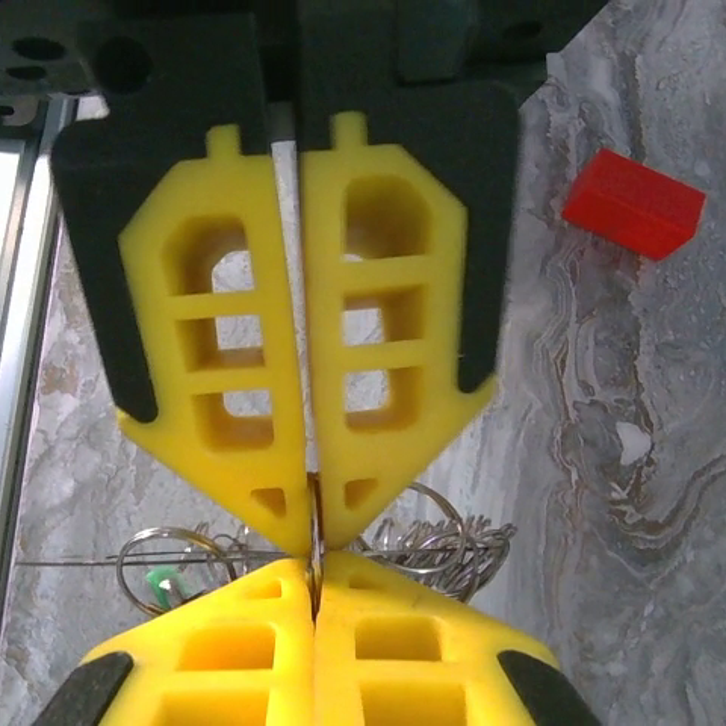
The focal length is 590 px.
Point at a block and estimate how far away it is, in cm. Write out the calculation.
Pixel: (626, 203)
Opposite edges: (576, 180), (695, 233)
Span in the image = √((695 − 576)² + (233 − 180)²) = 130 px
Actual span ≈ 6.4 cm
Depth = focal length × actual span ÷ span in the image = 590 × 6.4 ÷ 130 = 29.0 cm
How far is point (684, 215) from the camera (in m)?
0.30
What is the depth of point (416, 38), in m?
0.06
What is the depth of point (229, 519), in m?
0.27
